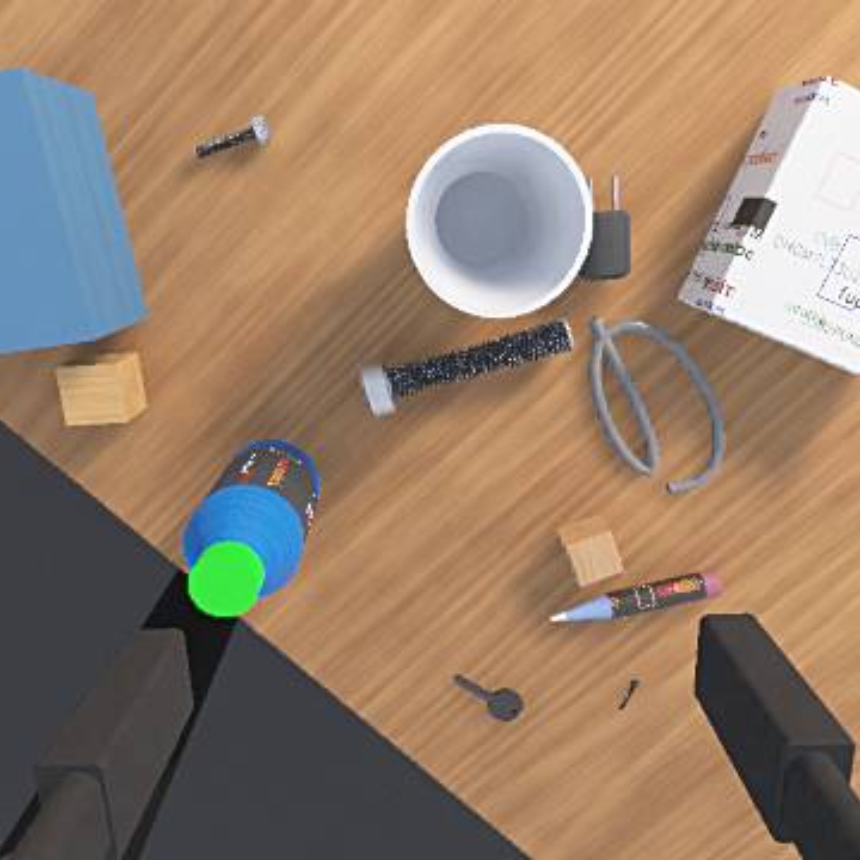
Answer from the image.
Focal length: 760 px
### I need to center on the block at pixel <25, 209>. Shift left or right?
Left for the block at pixel <25, 209>.

### Determine the displacement, expressed in the gripper frame, that brings the fingertips to the charger.
Approximately 8.9 cm to the right, 6.0 cm up and 28.3 cm forward.

### The bolt at pixel <237, 137>, left or right of the fingertips, and how much?
Just about 9.9 cm to the left.

### how much left or right till im lined up with the bottle
8.4 cm to the left, approximately.

### What horizontal-and-vertical displacement aligns the gripper with the cup?
3.5 cm to the right and 7.1 cm up, roughly.

